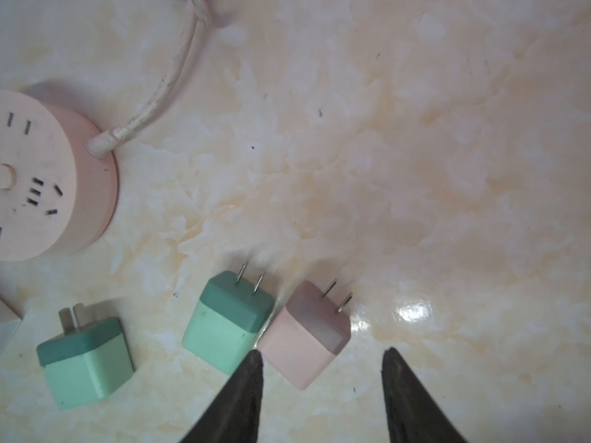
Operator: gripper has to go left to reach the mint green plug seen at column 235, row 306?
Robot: yes
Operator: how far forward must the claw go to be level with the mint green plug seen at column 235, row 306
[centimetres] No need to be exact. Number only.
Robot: 5
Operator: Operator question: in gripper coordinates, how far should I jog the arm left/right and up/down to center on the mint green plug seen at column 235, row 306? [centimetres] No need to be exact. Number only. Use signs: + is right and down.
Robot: [-5, 2]
